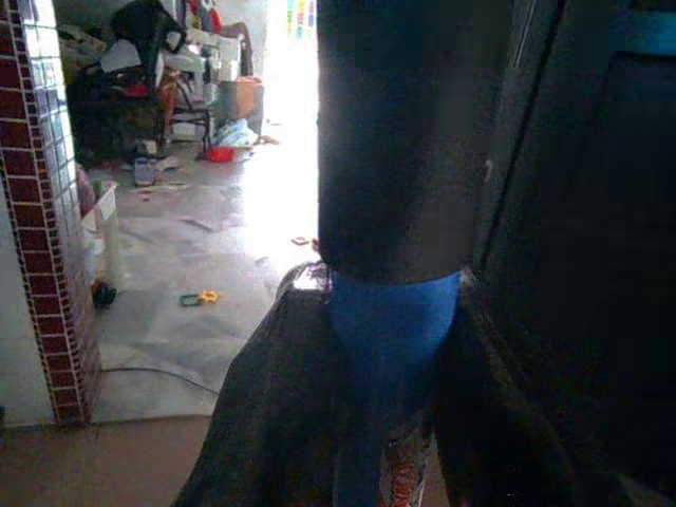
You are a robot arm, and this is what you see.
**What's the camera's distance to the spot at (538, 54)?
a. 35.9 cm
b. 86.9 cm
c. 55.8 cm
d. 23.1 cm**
b.

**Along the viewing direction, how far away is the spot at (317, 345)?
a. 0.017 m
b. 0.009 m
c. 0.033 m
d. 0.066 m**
d.

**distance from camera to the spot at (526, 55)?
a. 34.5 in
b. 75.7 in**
a.

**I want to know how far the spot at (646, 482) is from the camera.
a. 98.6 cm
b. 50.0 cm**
a.

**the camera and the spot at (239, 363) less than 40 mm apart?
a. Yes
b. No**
b.

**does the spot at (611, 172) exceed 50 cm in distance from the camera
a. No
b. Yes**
b.

